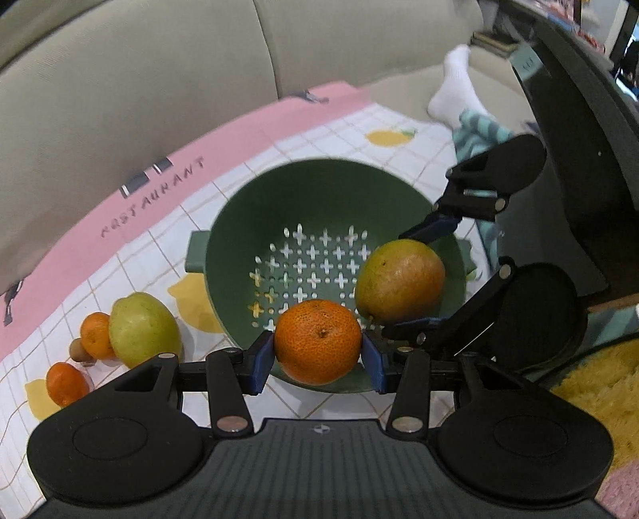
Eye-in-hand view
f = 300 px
the surface at x=120, y=258 distance from lens - 0.29 meters
spatial distance the surface at x=93, y=105 to the surface at x=477, y=345 - 0.48 meters
range offset the surface at x=93, y=105 behind the surface at x=489, y=396 - 0.21 meters
estimated depth of the surface at x=477, y=345 - 0.12 meters
